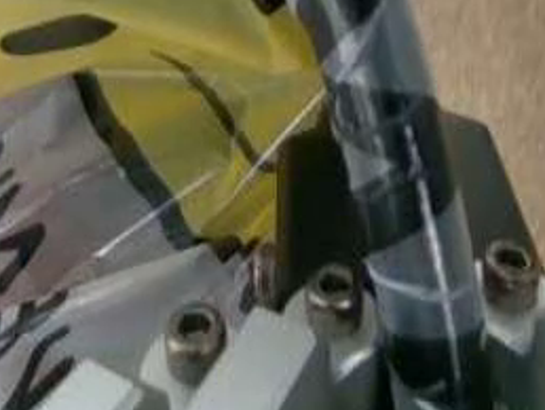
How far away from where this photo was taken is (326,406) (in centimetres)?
8.7

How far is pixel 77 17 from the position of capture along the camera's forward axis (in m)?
0.108

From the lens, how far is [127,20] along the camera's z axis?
10.9 centimetres

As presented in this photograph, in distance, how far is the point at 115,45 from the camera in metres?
0.115

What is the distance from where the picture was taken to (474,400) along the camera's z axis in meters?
0.084

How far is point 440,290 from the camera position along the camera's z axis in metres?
0.082

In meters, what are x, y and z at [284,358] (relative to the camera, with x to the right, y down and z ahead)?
(0.001, 0.013, 0.080)

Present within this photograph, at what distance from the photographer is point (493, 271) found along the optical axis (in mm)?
93

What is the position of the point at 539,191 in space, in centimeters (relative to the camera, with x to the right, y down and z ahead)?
(16.3, -0.6, 41.4)

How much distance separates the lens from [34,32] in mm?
109

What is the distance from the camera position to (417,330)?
0.269ft
